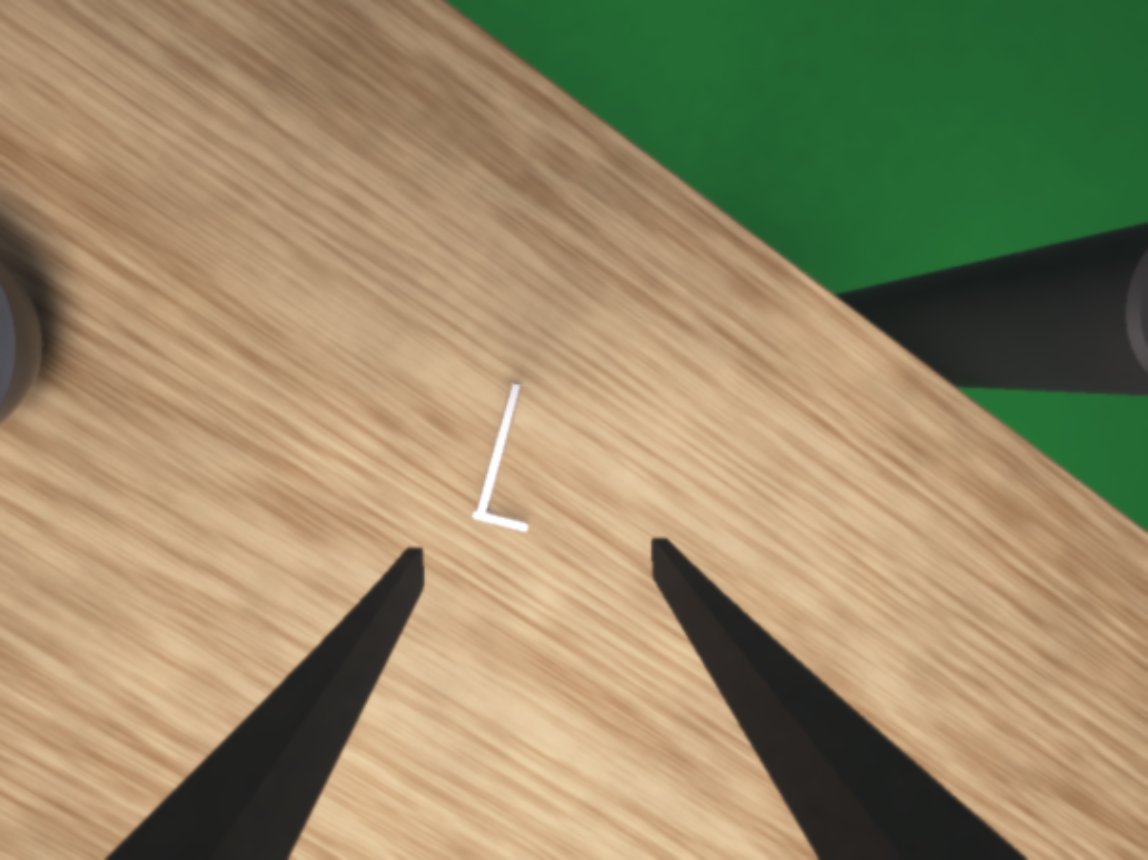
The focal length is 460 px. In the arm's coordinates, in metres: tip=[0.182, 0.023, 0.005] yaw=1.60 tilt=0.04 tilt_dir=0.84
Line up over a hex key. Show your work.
Hex key: at (495, 467)
Spot straight below the gripper: (529, 473)
Gap right in the image ≈ -0.016 m
Gap up in the image ≈ 0.005 m
Image right, in the arm's axes = (cos(yaw), sin(yaw)) = (cos(1.60), sin(1.60)) = (-0.029, 1.000)
Image up, in the arm's axes = (-sin(yaw), cos(yaw)) = (-1.000, -0.029)
Move = gap right × image right + gap up × image up = -0.016 × (-0.029, 1.000) + 0.005 × (-1.000, -0.029) = (-0.005, -0.016) m
Target = tip + move = (0.182, 0.023) + (-0.005, -0.016) = (0.177, 0.007) m
Distance to move = √((-0.005)² + (-0.016)²) = 0.017 m
Lined up before moving (within 0.02 m)? 0.017 < 0.02, so yes
